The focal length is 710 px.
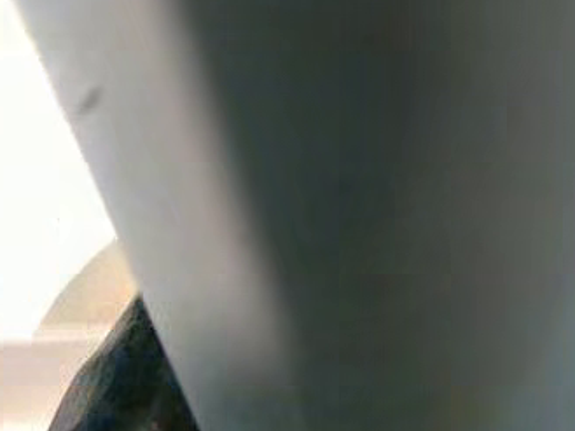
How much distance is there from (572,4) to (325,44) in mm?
23

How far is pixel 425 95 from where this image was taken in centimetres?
5.1

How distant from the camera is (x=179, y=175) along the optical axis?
0.058m

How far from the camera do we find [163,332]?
6.6 cm

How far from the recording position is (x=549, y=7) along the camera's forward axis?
0.177 ft

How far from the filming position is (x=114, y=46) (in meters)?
0.057

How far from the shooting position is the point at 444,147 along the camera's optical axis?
0.174 feet

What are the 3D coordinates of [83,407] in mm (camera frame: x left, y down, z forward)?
(18, 16, 65)

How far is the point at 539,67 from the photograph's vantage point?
0.055 metres

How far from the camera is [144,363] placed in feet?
0.218

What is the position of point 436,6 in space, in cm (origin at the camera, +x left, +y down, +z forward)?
(-1.1, -1.5, 4.9)

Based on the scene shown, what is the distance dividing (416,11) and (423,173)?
0.012 m

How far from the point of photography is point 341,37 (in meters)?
0.049

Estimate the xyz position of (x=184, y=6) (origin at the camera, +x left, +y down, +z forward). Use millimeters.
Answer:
(8, -15, 51)
